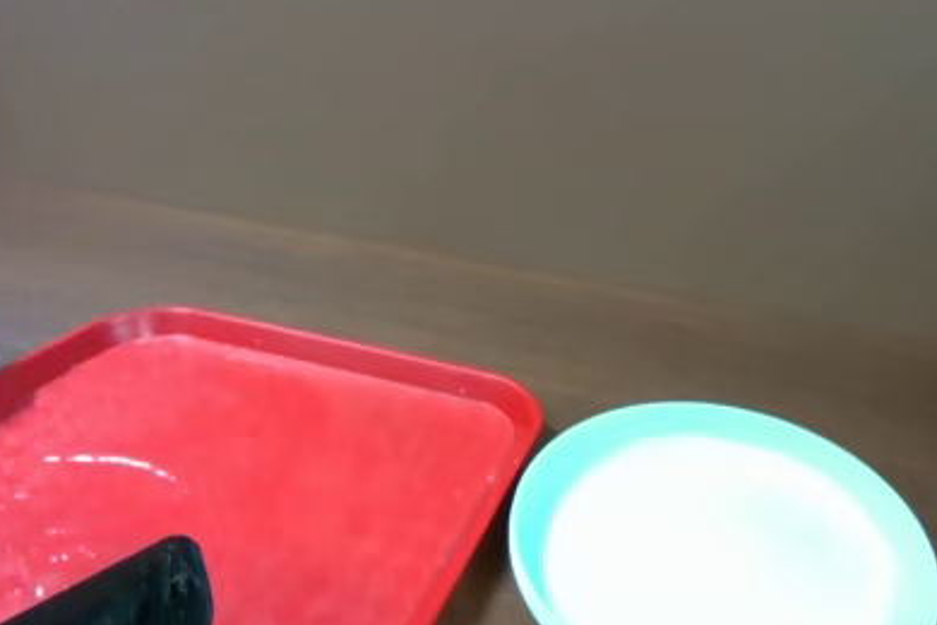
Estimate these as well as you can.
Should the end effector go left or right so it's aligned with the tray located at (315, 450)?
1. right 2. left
2.
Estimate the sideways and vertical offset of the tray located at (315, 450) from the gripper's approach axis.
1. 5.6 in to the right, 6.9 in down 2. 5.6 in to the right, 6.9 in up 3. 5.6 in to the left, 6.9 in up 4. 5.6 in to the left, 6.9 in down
4.
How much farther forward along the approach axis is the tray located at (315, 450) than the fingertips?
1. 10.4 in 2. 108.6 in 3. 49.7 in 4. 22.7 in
1.
